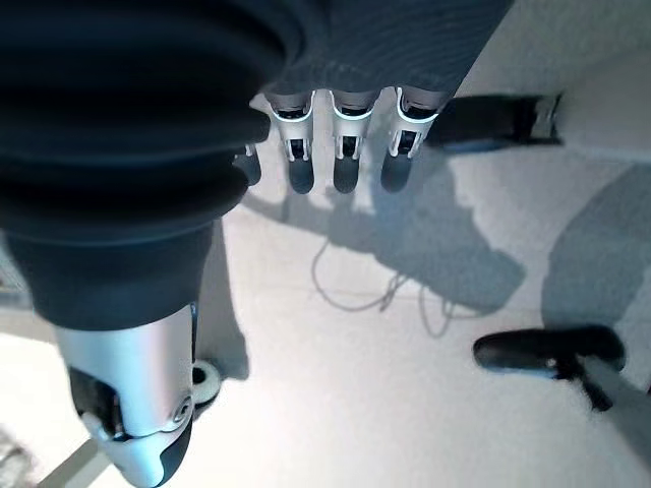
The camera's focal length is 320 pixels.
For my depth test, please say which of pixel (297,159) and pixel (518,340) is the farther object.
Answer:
Pixel (518,340)
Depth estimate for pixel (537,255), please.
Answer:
18 in
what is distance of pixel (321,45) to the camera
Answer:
3 in
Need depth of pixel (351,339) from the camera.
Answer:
22 in
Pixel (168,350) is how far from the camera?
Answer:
3 in
